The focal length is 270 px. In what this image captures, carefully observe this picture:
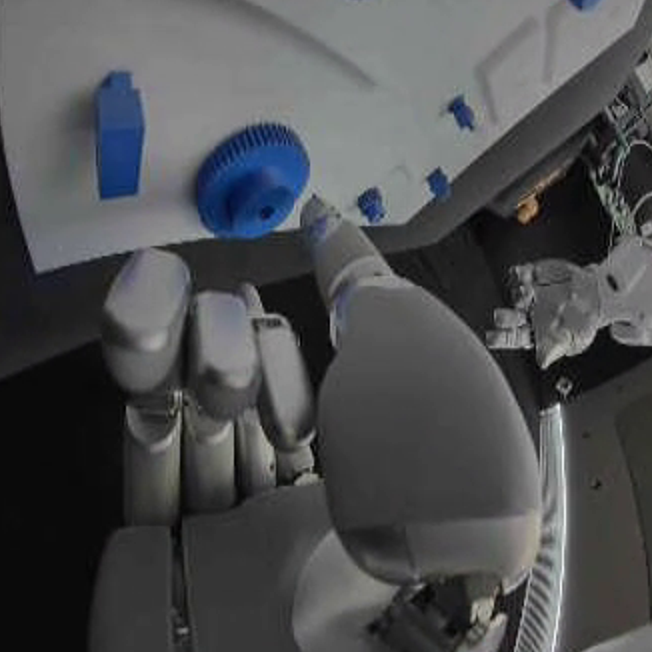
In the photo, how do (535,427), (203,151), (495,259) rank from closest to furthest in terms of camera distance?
(203,151) → (535,427) → (495,259)

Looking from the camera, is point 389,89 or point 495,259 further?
point 495,259

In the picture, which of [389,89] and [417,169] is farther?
[417,169]

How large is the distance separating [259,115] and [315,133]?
0.037m

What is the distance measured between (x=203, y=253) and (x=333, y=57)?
5.21 inches

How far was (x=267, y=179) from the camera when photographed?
0.365 feet

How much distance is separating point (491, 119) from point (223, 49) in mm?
246

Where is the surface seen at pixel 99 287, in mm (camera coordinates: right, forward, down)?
(-140, 130, -19)

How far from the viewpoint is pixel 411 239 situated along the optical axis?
516 millimetres

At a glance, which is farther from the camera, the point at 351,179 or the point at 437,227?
the point at 437,227

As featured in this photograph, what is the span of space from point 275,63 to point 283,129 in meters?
0.030

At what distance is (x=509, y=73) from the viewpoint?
13.3 cm

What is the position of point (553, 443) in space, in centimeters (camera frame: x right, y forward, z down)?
(210.8, 190.0, 86.4)

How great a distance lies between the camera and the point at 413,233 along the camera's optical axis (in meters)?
0.484

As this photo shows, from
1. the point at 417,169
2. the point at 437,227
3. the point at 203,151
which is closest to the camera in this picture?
the point at 203,151

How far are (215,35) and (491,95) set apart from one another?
0.647 feet

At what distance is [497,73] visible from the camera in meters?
0.129

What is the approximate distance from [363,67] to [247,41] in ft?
0.168

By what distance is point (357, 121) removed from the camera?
134mm

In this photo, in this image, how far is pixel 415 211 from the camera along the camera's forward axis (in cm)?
33.6

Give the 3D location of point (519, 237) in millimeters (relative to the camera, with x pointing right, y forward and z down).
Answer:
(1997, 2328, -733)

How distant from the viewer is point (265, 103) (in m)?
0.096

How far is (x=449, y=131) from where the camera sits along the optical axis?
0.621ft
